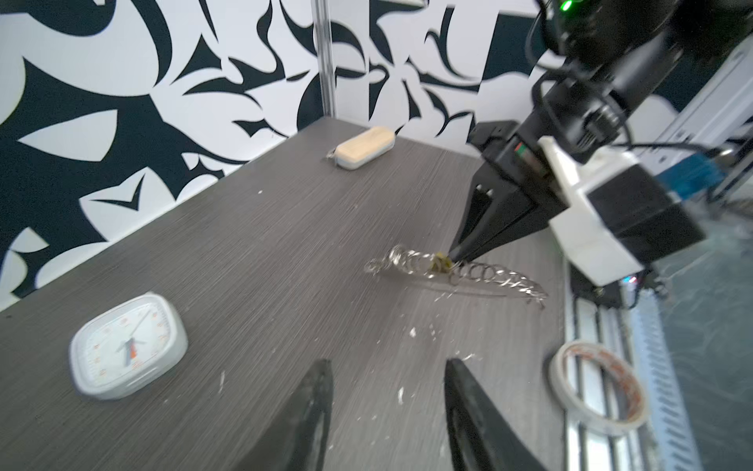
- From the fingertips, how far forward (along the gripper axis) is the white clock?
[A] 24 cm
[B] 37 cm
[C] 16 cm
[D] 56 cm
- [C]
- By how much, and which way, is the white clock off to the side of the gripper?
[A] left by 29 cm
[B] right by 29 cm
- [A]
